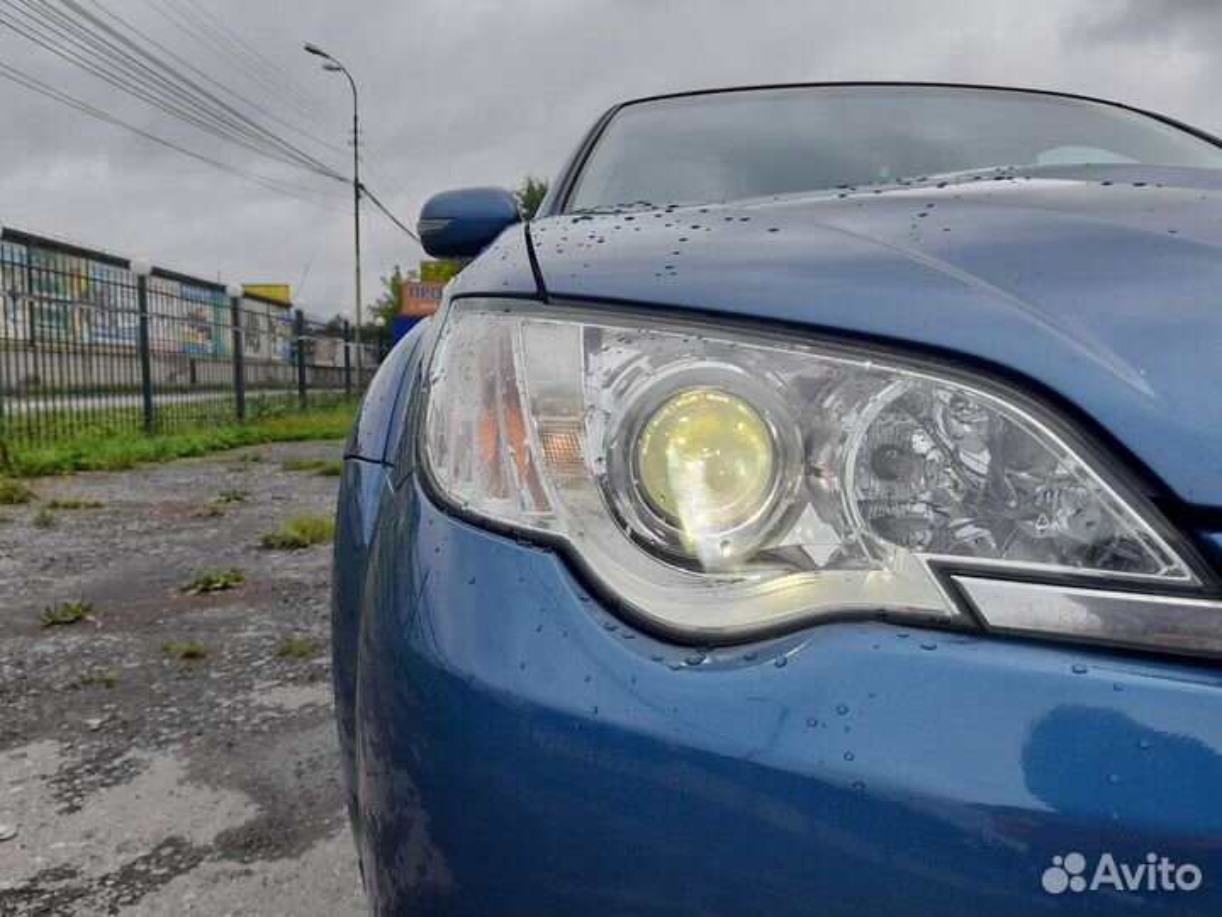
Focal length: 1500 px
What is the depth value of the side mirror, in meters? Tell me briefly. Depth: 3.05 meters.
